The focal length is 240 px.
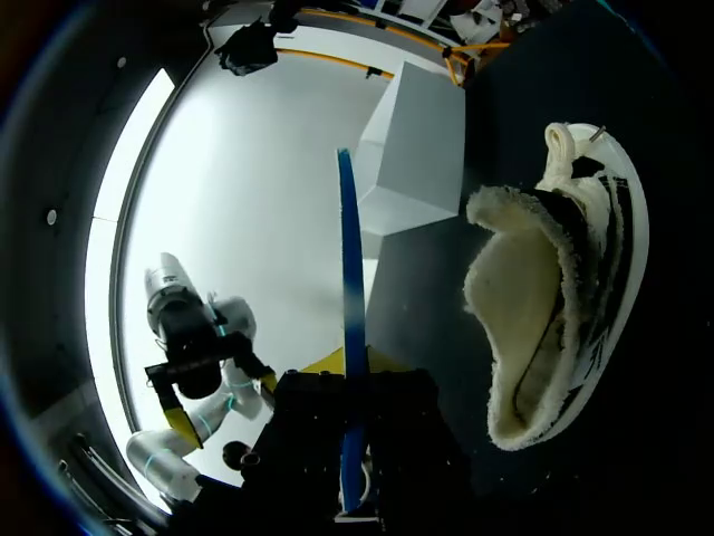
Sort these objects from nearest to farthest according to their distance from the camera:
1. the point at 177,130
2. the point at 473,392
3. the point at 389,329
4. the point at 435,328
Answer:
1. the point at 473,392
2. the point at 435,328
3. the point at 389,329
4. the point at 177,130

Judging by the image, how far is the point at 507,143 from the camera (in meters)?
0.241

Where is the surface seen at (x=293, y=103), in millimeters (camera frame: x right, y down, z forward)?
(-472, -1187, 1389)

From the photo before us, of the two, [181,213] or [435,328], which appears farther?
[181,213]

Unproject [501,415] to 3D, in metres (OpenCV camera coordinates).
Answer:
(0.112, 0.118, 0.132)

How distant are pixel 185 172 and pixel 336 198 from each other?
3.720ft

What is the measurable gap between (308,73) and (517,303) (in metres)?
2.064

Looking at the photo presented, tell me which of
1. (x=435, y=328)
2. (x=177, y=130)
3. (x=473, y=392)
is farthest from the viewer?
(x=177, y=130)

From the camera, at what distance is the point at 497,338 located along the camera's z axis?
0.143 metres

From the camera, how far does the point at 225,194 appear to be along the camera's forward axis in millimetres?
1336

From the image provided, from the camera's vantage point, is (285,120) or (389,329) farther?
(285,120)

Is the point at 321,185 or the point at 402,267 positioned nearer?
the point at 402,267

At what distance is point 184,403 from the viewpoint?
113.0 cm

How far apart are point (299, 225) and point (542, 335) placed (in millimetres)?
1443

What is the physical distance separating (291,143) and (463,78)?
156.6 cm

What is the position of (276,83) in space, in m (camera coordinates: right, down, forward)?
(-0.644, -1.424, 1.358)

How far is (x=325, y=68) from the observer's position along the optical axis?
55.43 inches

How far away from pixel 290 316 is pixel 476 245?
134.6 centimetres

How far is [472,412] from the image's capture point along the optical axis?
20.9cm

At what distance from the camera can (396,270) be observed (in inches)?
21.30

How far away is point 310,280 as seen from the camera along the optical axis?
1.468 metres

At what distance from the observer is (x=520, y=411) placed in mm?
132

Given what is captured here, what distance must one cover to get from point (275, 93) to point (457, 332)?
1920 millimetres
